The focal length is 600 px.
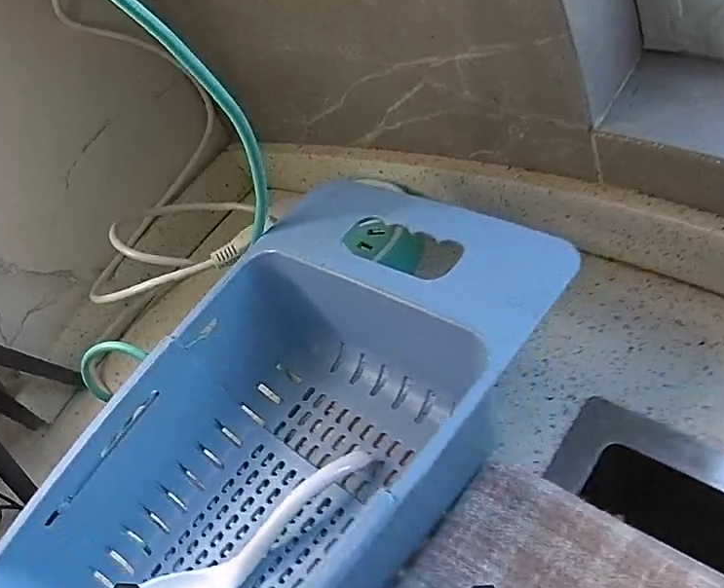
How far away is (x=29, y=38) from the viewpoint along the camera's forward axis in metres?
0.395

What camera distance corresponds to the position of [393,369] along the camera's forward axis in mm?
336

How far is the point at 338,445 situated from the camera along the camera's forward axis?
33.0 cm

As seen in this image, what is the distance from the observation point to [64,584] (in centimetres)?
30.1

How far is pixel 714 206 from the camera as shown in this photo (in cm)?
28.6

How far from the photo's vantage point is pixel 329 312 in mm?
350

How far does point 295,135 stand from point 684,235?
31.7cm

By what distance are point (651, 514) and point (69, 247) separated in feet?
1.514

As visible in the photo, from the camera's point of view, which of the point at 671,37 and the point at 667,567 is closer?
the point at 667,567

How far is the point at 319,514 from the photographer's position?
301mm

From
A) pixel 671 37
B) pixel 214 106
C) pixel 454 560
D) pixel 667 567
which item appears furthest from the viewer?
pixel 214 106

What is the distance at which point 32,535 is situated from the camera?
28.5 centimetres

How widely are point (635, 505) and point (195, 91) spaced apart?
0.477m

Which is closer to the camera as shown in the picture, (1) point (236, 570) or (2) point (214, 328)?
(1) point (236, 570)

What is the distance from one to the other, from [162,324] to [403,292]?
0.280 m

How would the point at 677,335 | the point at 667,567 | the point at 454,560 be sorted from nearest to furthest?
1. the point at 667,567
2. the point at 454,560
3. the point at 677,335

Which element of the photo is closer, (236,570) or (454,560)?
(454,560)

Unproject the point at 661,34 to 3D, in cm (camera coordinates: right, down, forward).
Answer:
(19.5, -18.1, 33.7)

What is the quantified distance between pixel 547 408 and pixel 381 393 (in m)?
0.093

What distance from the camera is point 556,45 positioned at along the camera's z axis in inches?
11.14

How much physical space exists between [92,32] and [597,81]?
1.239 ft

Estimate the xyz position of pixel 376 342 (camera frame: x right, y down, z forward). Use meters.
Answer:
(0.008, 0.027, 0.333)

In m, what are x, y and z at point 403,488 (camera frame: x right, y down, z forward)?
(0.016, 0.071, 0.213)
